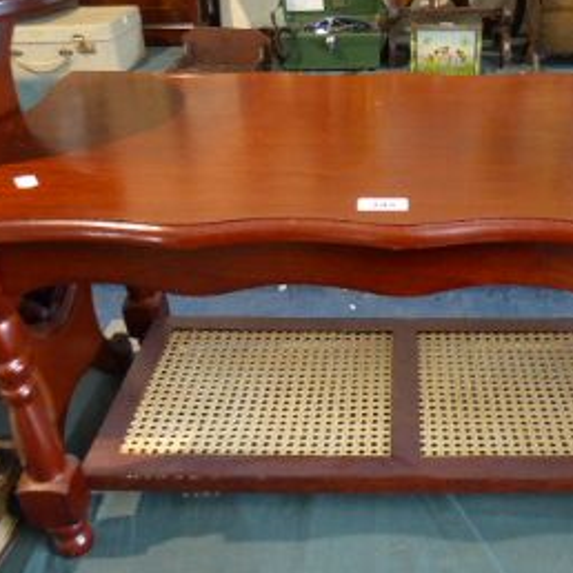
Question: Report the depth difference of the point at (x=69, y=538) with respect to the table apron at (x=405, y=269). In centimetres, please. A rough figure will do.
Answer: 18 cm.

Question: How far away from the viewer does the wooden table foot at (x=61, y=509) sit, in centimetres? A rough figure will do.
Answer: 104 cm.

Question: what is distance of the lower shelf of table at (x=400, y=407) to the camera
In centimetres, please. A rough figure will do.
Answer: 115 cm.

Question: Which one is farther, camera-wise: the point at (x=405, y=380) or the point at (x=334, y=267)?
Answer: The point at (x=405, y=380).

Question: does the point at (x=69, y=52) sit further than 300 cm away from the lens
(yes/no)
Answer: No.

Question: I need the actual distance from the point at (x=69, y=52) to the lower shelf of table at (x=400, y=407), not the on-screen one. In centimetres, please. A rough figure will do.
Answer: 80 cm.

